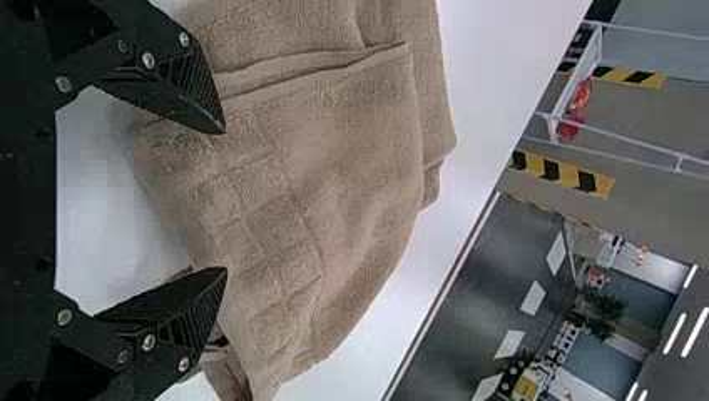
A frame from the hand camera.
Of the spot at pixel (x=612, y=25) and the spot at pixel (x=443, y=162), the more remote from the camera is the spot at pixel (x=612, y=25).
Of the spot at pixel (x=512, y=54) and the spot at pixel (x=363, y=192), the more remote from the camera is the spot at pixel (x=512, y=54).
Of the spot at pixel (x=597, y=246) and the spot at pixel (x=413, y=134), the more remote from the camera is the spot at pixel (x=597, y=246).
The 3D distance between the spot at pixel (x=363, y=192) and the spot at pixel (x=413, y=134) comes to 2.5 inches.
The camera is separated from the spot at pixel (x=430, y=378) by 146.0 inches.
The actual distance between the spot at pixel (x=443, y=162) and the spot at pixel (x=612, y=25) is close to 78.0 inches.
